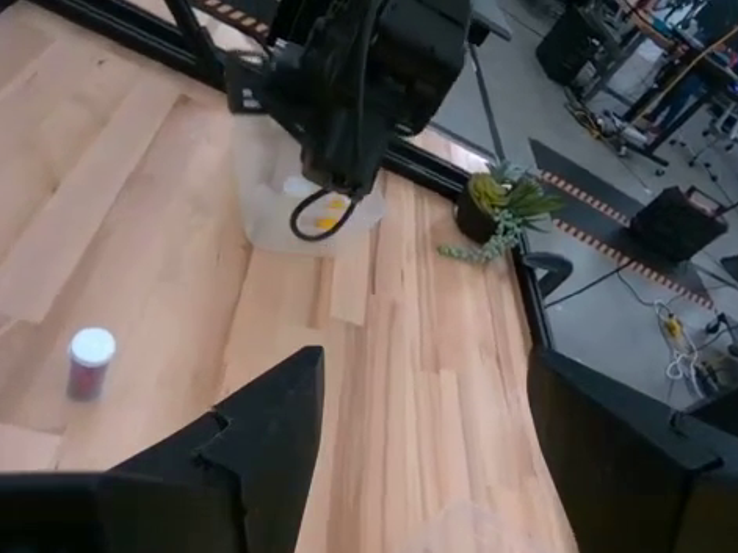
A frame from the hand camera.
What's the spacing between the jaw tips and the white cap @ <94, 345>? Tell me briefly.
It measures 11.9in.

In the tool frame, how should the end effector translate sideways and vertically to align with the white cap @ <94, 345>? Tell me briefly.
Shift 8.0in to the left and 4.0in down.

